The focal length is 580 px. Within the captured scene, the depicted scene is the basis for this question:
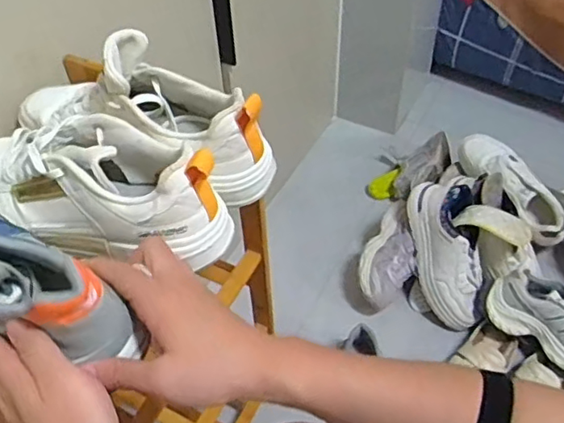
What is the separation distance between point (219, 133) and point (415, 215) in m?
0.748

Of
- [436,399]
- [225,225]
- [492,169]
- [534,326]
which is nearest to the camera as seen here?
[436,399]

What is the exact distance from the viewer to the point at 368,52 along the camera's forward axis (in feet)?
4.941

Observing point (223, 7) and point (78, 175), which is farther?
point (223, 7)

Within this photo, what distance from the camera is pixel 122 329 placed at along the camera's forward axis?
437 millimetres

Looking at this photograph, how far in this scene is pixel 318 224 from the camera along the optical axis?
134.1 centimetres

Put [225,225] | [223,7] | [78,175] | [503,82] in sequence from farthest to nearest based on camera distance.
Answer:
[503,82]
[223,7]
[225,225]
[78,175]

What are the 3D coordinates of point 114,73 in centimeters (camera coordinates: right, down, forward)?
(-14.9, -12.3, 51.9)

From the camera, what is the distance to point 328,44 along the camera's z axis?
1528mm

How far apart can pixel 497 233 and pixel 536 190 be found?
0.666 ft

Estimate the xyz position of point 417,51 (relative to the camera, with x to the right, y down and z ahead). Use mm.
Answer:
(399, -472, 1711)

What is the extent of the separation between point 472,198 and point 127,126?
829 mm

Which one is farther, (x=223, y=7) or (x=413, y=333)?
(x=413, y=333)

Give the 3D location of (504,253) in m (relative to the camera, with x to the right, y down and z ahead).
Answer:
(0.450, 0.086, 1.173)

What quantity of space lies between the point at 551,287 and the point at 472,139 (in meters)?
0.388

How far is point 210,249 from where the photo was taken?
509 millimetres

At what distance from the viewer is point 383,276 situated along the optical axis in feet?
3.889

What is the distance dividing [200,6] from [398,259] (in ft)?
2.063

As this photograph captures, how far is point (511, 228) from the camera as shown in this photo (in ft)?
3.653

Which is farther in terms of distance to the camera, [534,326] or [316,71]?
[316,71]

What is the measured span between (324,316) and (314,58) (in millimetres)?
729

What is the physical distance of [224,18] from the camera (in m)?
0.938

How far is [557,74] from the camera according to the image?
151.7 cm
